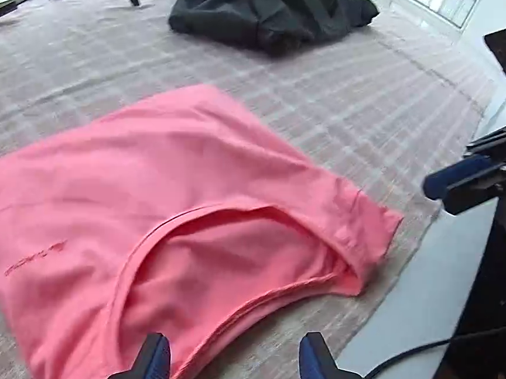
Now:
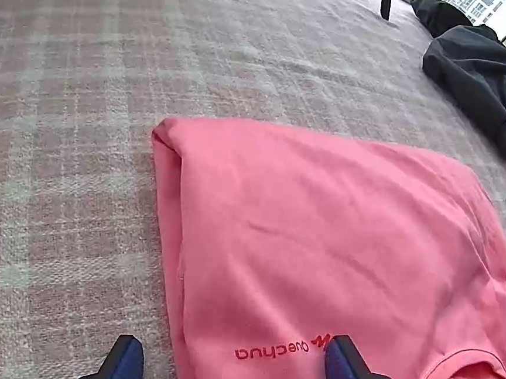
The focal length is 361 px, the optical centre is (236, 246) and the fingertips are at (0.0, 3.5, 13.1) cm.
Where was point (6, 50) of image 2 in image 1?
out of view
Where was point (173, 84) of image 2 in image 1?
out of view
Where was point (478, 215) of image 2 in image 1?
[211, 114]
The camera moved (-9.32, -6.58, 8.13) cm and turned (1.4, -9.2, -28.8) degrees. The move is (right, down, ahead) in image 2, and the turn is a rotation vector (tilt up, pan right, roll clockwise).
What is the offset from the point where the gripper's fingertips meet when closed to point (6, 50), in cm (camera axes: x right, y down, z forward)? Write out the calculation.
Same point in image 1: out of view, so can't triangulate
Estimated depth ≈ 16.7 cm
Right of the camera ≈ -14.4 cm
Down from the camera ≈ -12.3 cm
Offset = (right, down, depth) − fingertips = (-14.4, -12.3, 16.7) − (0.0, 3.5, 13.1) = (-14.4, -15.8, 3.6) cm
Between the fingers? no
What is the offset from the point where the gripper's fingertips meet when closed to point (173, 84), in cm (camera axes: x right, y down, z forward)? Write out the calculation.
Same point in image 1: out of view, so can't triangulate
Estimated depth ≈ 19.6 cm
Right of the camera ≈ -3.7 cm
Down from the camera ≈ -9.6 cm
Offset = (right, down, depth) − fingertips = (-3.7, -9.6, 19.6) − (0.0, 3.5, 13.1) = (-3.7, -13.1, 6.5) cm
Between the fingers? no
